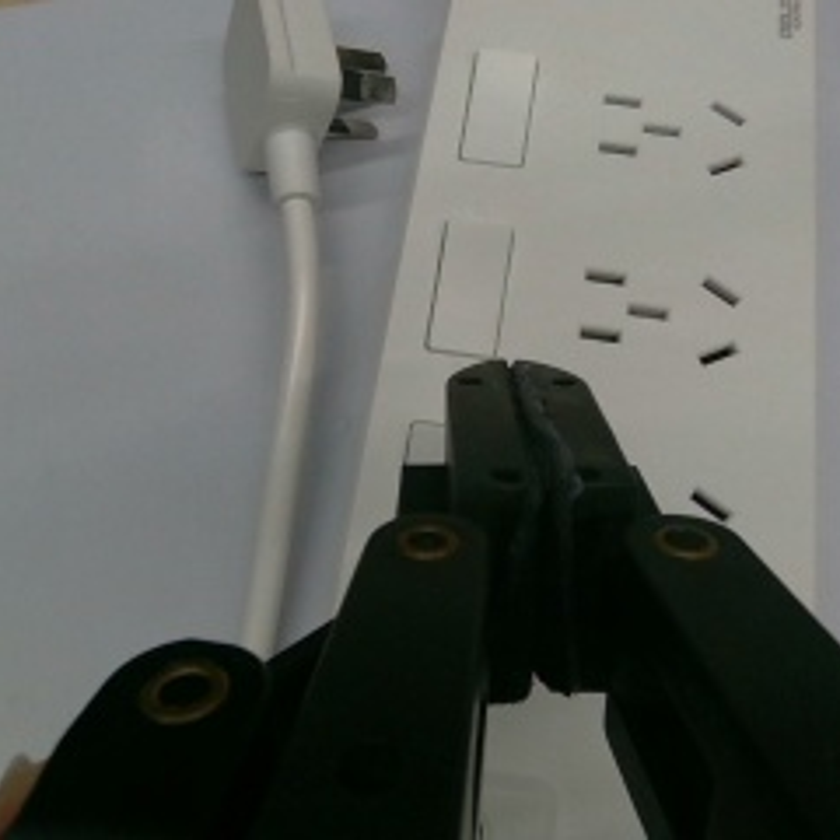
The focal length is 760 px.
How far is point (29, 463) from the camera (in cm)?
16.5
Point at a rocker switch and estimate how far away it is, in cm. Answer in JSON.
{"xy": [470, 288], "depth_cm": 15.4}
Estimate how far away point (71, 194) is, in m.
0.187
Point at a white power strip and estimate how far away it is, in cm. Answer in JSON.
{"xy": [628, 229], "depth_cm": 16.0}
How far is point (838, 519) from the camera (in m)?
0.164
